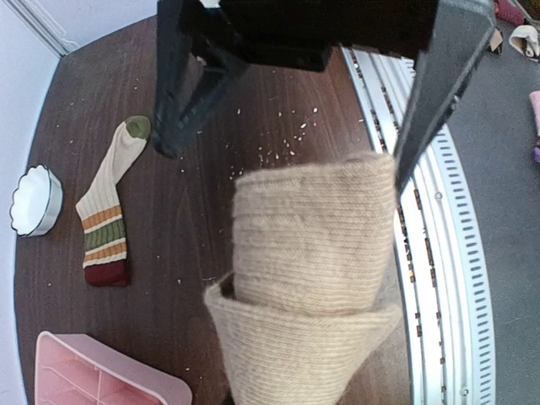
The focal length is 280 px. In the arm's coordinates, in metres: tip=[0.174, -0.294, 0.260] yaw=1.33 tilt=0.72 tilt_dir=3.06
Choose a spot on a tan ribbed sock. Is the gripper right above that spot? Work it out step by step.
Tan ribbed sock: at (299, 324)
Where the gripper would land: (308, 311)
Error right in the picture ≈ 0.010 m (measured parallel to the ground, though from here the point appears left of the landing spot)
Error up in the picture ≈ 0.019 m (measured parallel to the ground, though from here the point appears below the landing spot)
Picture right, in the arm's axes = (cos(yaw), sin(yaw)) = (cos(1.33), sin(1.33)) = (0.238, 0.971)
Picture up, in the arm's axes = (-sin(yaw), cos(yaw)) = (-0.971, 0.238)
Move = error right * picture right + error up * picture up = 0.010 * (0.238, 0.971) + 0.019 * (-0.971, 0.238) = (-0.016, 0.014) m
Target = tip + move = (0.174, -0.294) + (-0.016, 0.014) = (0.158, -0.280) m
Length of the move = sqrt((-0.016)^2 + 0.014^2) = 0.021 m
Lined up (within 0.02 m)? 0.021 >= 0.02, so no
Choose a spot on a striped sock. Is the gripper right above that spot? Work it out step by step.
Striped sock: at (98, 208)
Where the gripper would land: (308, 311)
Error right in the picture ≈ -0.326 m
Error up in the picture ≈ 0.138 m
Picture right, in the arm's axes = (cos(yaw), sin(yaw)) = (cos(1.33), sin(1.33)) = (0.238, 0.971)
Picture up, in the arm's axes = (-sin(yaw), cos(yaw)) = (-0.971, 0.238)
Move = error right * picture right + error up * picture up = -0.326 * (0.238, 0.971) + 0.138 * (-0.971, 0.238) = (-0.212, -0.284) m
Target = tip + move = (0.174, -0.294) + (-0.212, -0.284) = (-0.038, -0.578) m
Length of the move = sqrt((-0.212)^2 + (-0.284)^2) = 0.354 m
Lined up (within 0.02 m)? 0.354 >= 0.02, so no
